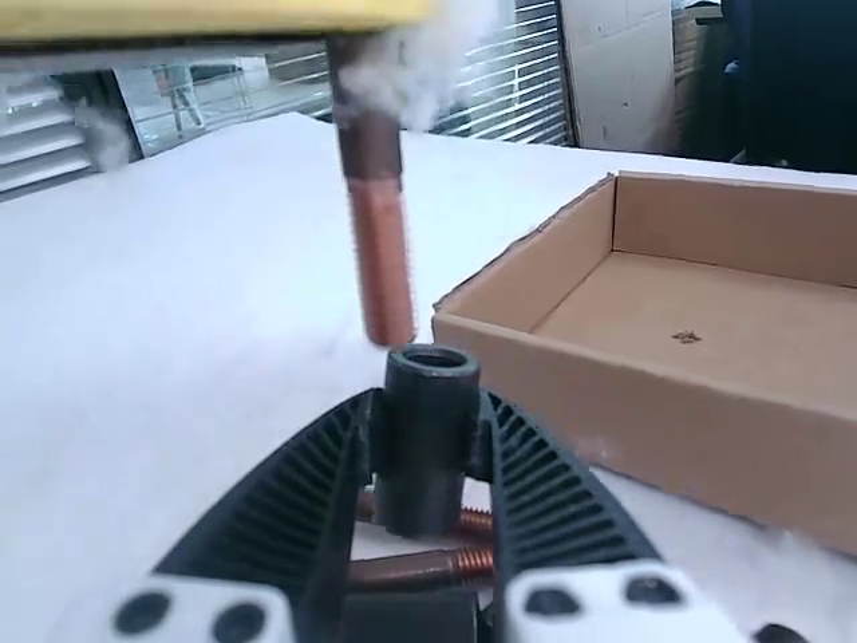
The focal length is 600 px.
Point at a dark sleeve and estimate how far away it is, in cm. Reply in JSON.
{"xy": [429, 456], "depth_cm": 11.7}
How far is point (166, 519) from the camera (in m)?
0.195
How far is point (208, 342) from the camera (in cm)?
29.6
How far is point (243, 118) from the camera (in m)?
0.801
